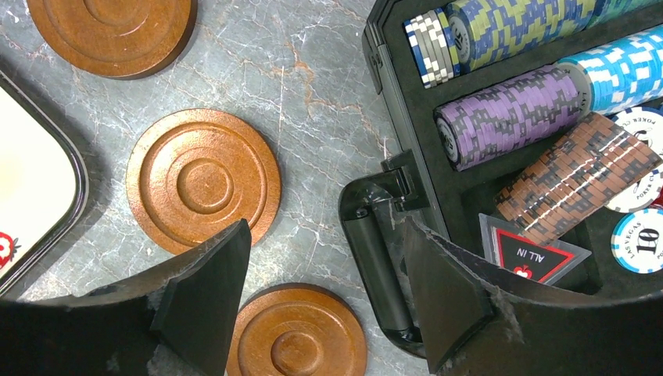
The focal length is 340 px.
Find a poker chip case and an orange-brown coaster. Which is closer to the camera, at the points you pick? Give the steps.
Poker chip case: pixel (435, 191), depth ≈ 20.2 cm
Orange-brown coaster: pixel (203, 176), depth ≈ 24.4 cm
Compare the depths: 20.2 < 24.4
Answer: poker chip case
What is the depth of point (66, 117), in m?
0.24
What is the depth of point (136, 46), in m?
0.23
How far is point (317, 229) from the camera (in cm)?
25.6
